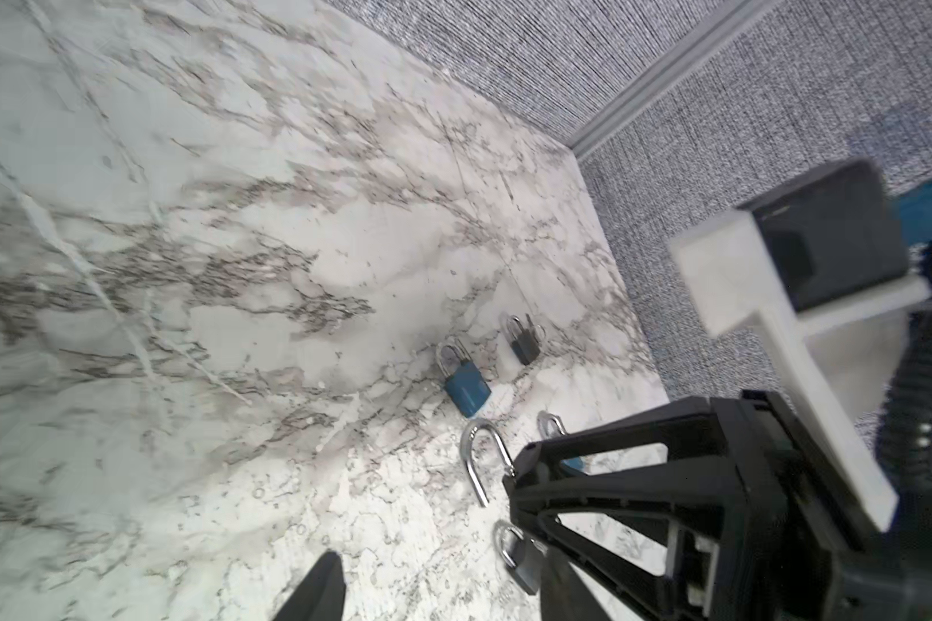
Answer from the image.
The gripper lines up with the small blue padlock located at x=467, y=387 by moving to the right.
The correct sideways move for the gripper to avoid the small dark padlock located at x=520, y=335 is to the left.
